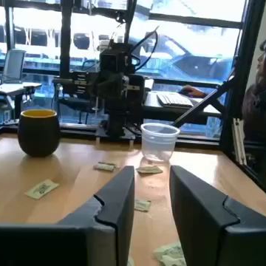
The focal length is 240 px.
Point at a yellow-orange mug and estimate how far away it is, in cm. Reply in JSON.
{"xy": [39, 131], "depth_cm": 57.3}
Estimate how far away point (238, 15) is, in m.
3.133
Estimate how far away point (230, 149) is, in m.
0.756
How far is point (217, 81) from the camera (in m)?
3.371
